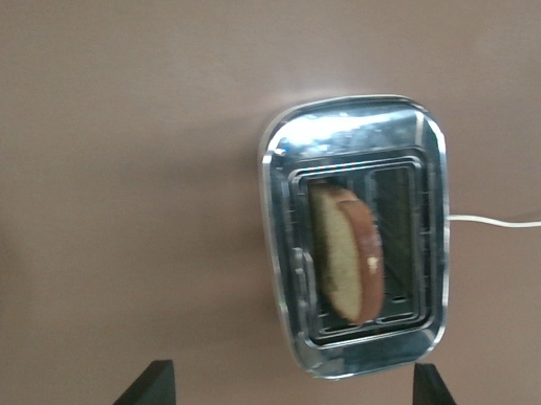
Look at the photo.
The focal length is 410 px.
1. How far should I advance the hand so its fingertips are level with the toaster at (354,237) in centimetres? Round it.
13 cm.
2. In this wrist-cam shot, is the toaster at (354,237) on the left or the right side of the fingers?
Right.
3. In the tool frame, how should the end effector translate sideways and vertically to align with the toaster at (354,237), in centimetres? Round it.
3 cm right, then 4 cm up.
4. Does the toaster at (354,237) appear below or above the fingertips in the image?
Above.
